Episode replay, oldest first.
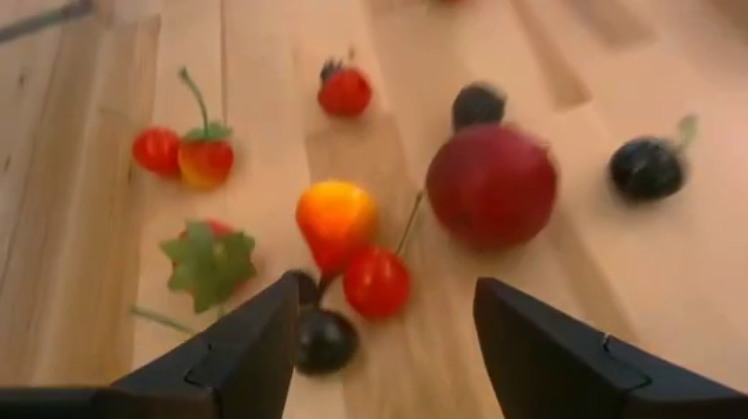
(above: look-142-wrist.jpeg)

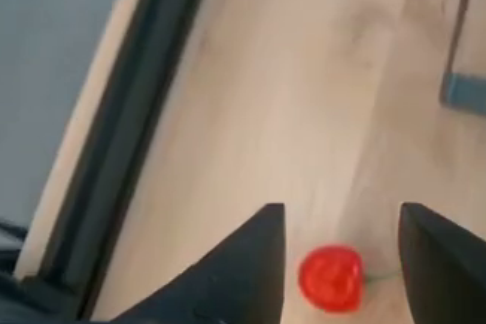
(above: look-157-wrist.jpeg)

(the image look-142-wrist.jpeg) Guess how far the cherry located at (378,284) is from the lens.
16.3 cm from the camera.

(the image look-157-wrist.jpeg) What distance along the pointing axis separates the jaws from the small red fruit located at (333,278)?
It's 5.4 cm.

